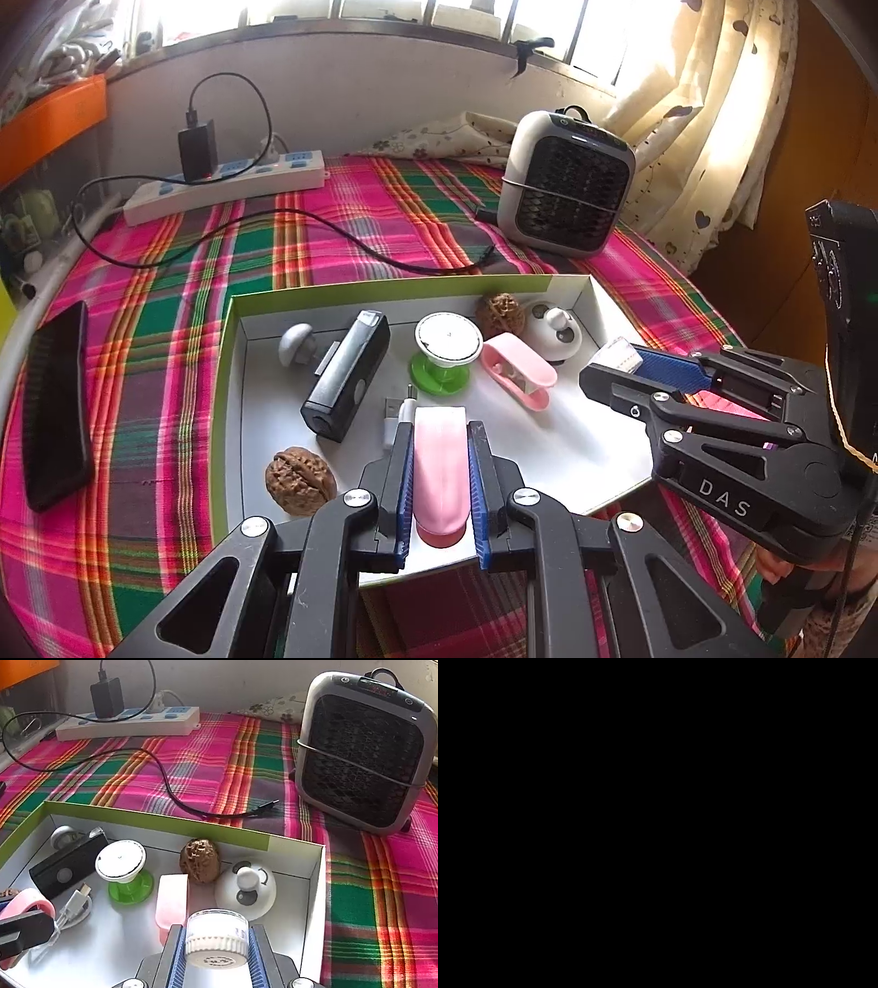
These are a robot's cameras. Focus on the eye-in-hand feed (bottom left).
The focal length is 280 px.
estimated width of the small white jar near 217,939:
1.0 inches
greater camera distance (the small white jar near 217,939, the small heater near 363,755):
the small heater
